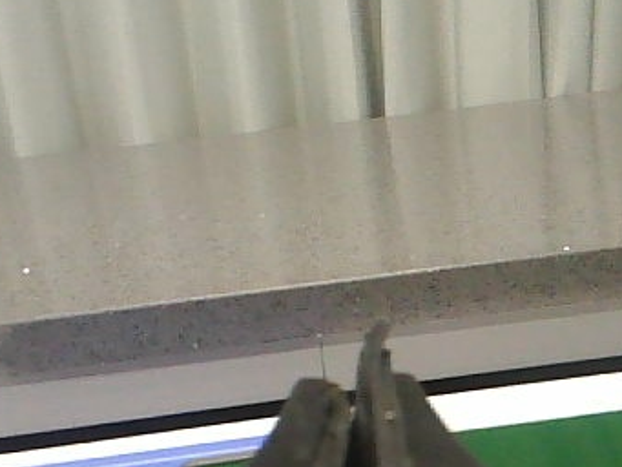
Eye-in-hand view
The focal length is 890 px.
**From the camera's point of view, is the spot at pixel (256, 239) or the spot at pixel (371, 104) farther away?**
spot at pixel (371, 104)

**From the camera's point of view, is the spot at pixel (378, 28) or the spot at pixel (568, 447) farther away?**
spot at pixel (378, 28)

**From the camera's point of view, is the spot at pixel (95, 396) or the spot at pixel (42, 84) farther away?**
spot at pixel (42, 84)

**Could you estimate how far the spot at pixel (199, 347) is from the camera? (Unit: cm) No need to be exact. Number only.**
62

